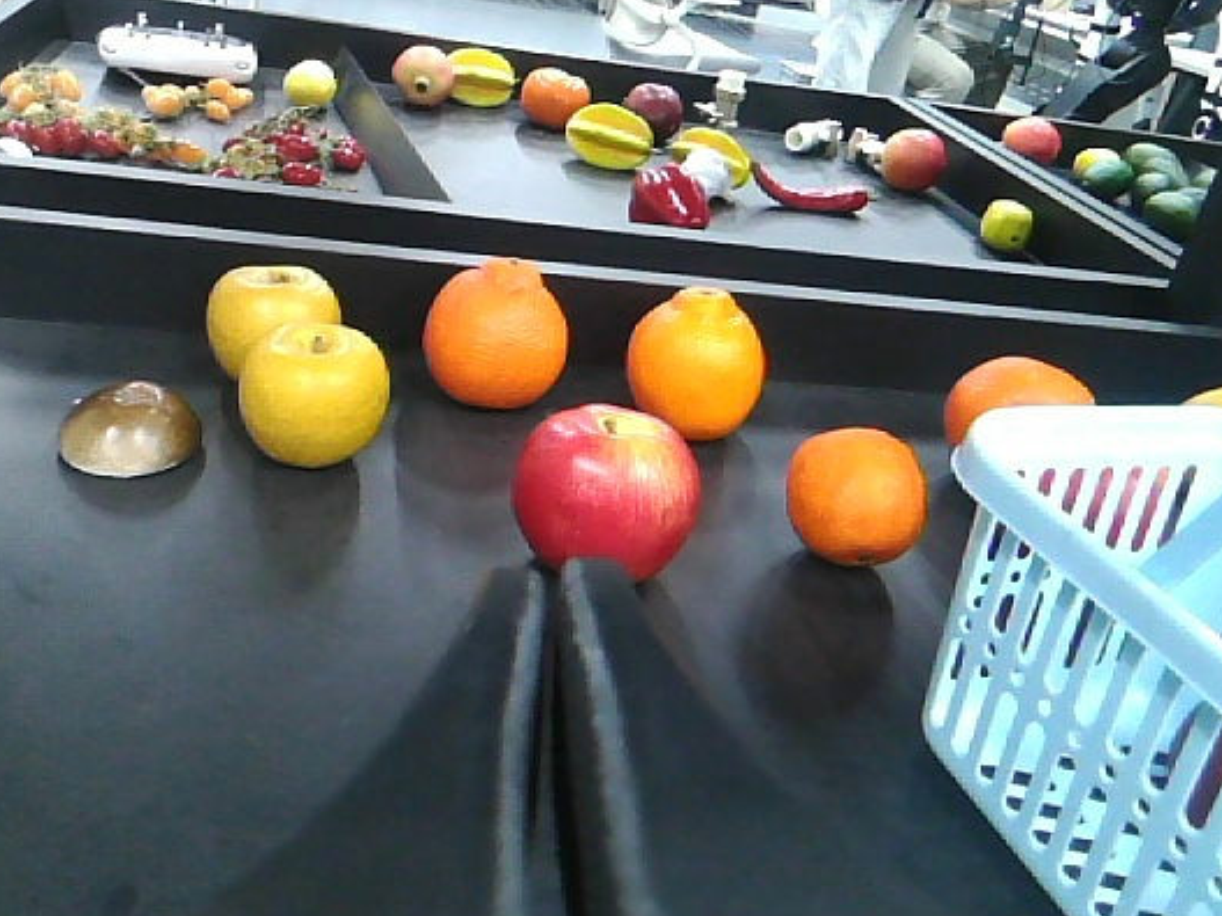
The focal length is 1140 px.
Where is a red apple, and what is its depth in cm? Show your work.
Location: (917, 158)
Endpoints: (882, 160), (947, 160)
Apparent size = 947 − 882 = 65 px
True size ≈ 7.8 cm
Distance from the camera = focal length × true size ÷ apparent size = 1140 × 7.8 ÷ 65 = 136.8 cm
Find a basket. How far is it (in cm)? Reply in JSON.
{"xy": [1107, 706], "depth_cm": 40.9}
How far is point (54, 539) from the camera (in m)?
0.547
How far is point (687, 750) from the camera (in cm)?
8.1
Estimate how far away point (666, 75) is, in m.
1.595
